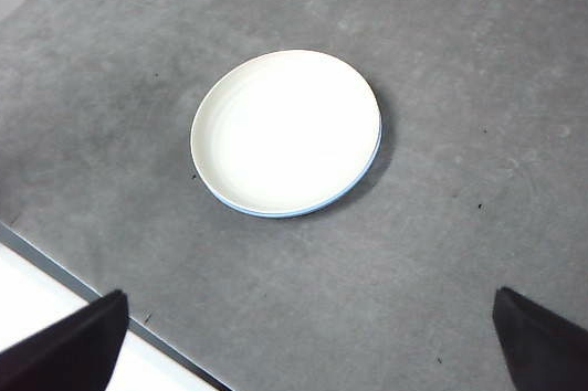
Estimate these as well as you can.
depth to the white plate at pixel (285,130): 547mm
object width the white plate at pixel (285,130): 202mm
